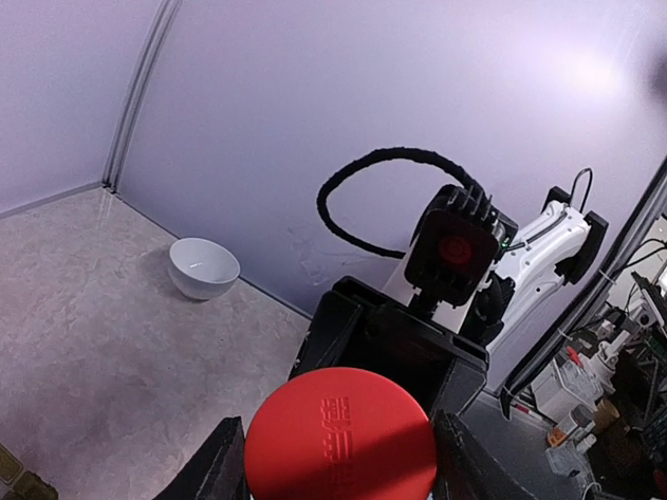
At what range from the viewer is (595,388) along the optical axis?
69.3 centimetres

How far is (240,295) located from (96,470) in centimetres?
40.2

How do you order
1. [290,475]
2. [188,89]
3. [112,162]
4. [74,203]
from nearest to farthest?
1. [290,475]
2. [74,203]
3. [188,89]
4. [112,162]

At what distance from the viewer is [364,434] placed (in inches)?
3.37

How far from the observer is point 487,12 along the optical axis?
509 millimetres

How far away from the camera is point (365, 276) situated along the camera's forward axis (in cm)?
72.3

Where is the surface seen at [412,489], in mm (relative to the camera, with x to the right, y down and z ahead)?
(20, 60, 78)

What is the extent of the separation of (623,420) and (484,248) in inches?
142.90

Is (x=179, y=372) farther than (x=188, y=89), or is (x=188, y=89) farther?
(x=188, y=89)

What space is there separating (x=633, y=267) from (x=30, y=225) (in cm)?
111.1

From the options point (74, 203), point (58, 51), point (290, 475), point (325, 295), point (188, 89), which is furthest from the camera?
point (188, 89)

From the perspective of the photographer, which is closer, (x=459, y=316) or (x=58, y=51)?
(x=459, y=316)

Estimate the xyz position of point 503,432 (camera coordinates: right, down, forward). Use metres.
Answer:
(0.338, 0.363, 0.629)

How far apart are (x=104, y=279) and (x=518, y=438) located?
81.6 cm

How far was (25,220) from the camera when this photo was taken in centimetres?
49.2

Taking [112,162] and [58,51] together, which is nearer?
[58,51]

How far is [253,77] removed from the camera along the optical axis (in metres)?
0.639

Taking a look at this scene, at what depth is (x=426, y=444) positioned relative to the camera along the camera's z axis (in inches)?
3.31

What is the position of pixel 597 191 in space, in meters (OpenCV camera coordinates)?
(0.487, -0.107, 0.564)

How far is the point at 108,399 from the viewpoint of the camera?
0.351 metres

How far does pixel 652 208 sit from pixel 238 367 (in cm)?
78.3

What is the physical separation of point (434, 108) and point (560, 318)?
1.597ft

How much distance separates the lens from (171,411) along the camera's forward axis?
386mm
